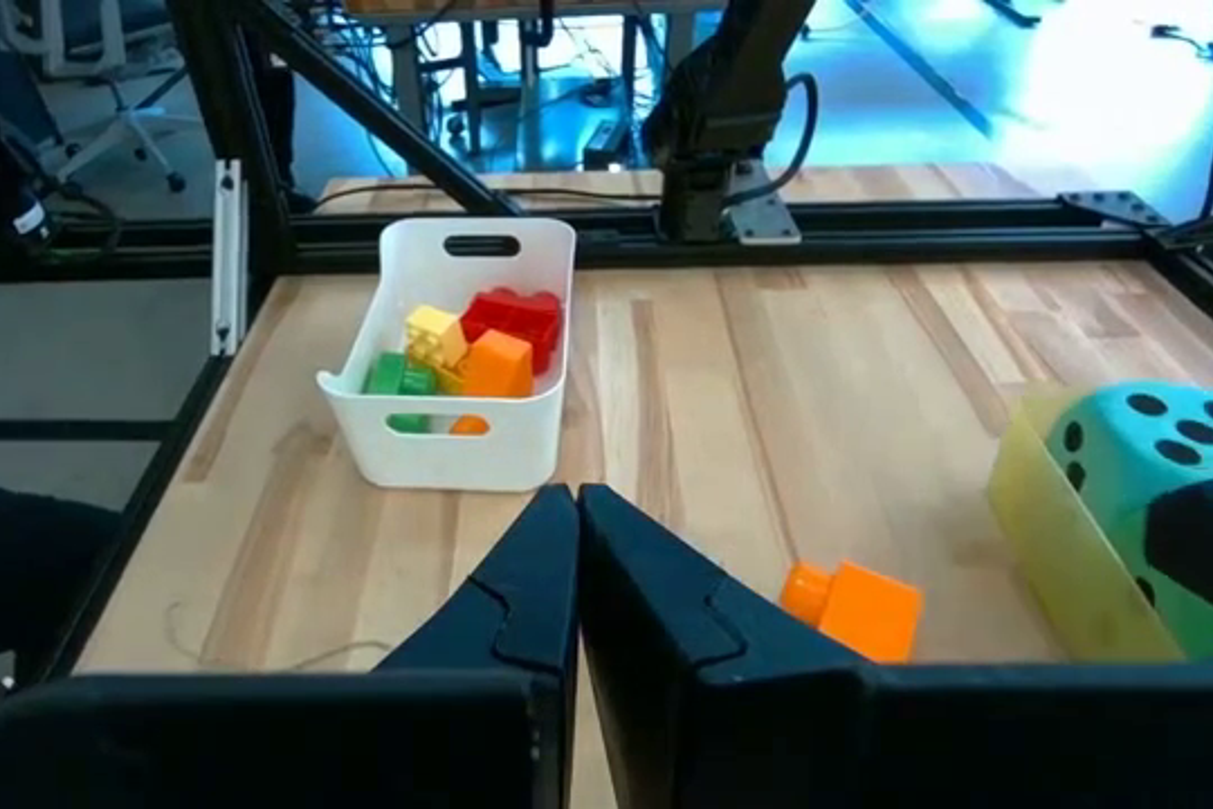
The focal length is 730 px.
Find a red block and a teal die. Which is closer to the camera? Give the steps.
Red block: pixel (524, 315), depth ≈ 50.7 cm
Teal die: pixel (1142, 446), depth ≈ 33.2 cm
Compare the depths: 33.2 < 50.7
Answer: teal die
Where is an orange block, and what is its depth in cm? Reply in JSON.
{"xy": [859, 605], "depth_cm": 33.6}
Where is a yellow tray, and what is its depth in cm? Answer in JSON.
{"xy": [1108, 625], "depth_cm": 32.5}
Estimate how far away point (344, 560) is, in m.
0.408
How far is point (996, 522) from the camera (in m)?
0.404
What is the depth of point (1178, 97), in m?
2.868
